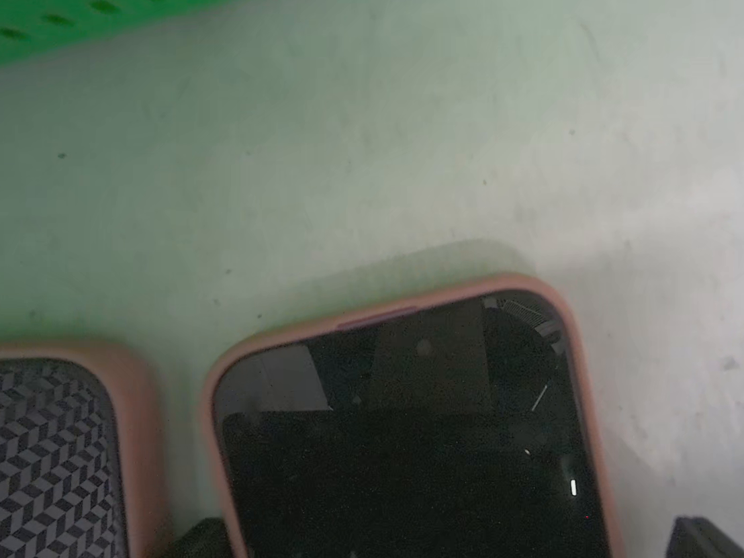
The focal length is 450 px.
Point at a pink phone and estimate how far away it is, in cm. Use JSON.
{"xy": [401, 425], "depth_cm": 8.9}
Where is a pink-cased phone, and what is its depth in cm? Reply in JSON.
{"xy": [500, 283], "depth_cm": 8.8}
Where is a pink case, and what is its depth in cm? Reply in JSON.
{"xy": [111, 360], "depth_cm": 8.7}
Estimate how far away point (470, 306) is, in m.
0.09
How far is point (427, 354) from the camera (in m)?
0.09
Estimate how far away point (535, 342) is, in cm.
8.8
